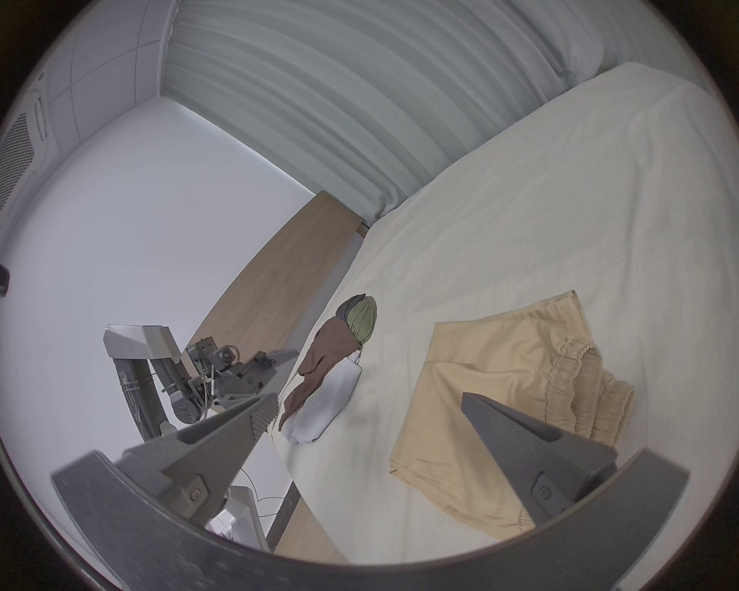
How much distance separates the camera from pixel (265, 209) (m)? Depth: 1.163 meters.
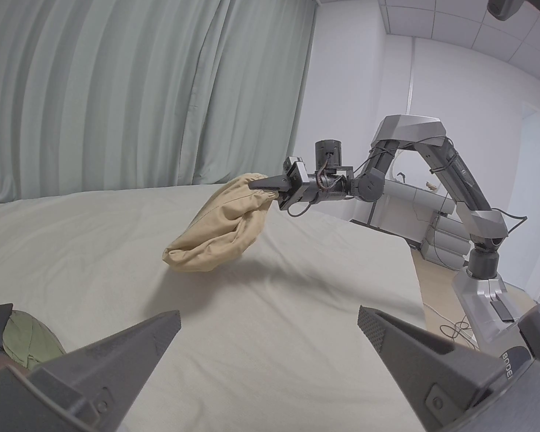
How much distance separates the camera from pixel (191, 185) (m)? Depth: 1.324 meters.
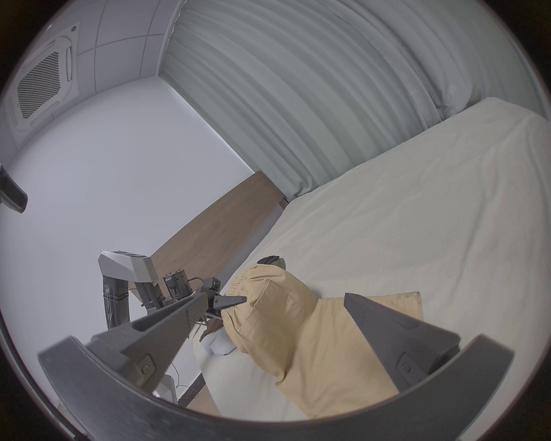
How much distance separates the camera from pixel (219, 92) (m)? Depth: 1.115 meters.
